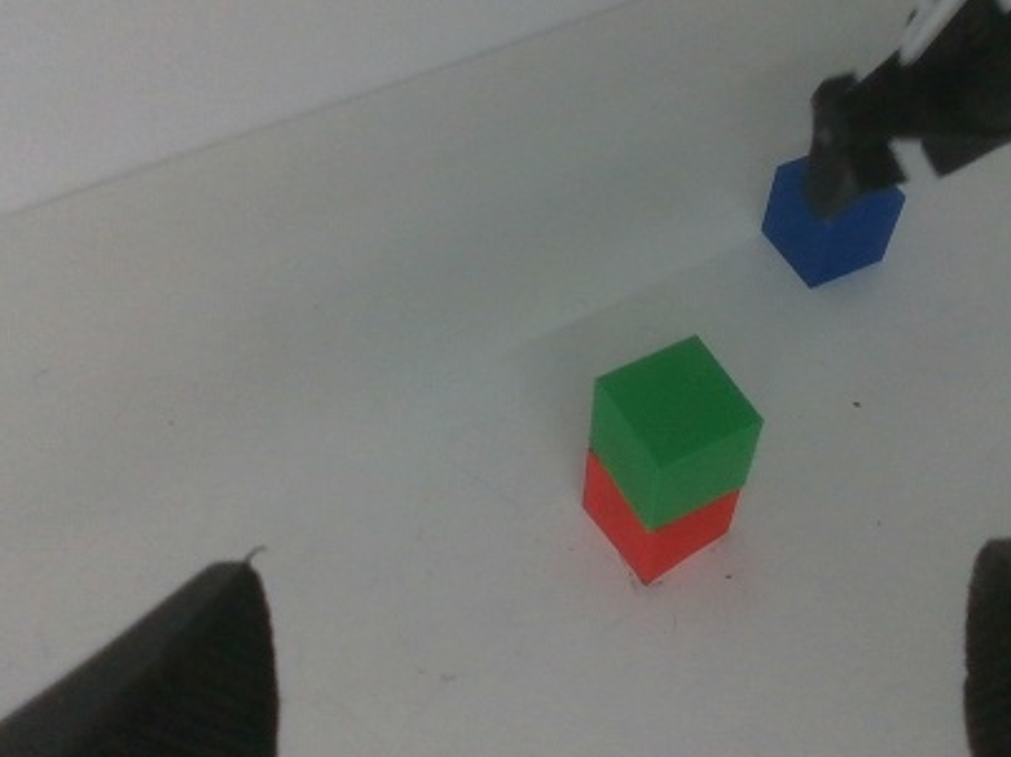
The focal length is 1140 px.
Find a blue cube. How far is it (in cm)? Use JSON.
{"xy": [826, 245], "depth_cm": 61.2}
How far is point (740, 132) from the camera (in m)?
0.722
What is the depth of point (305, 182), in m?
0.675
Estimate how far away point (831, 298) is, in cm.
63.3
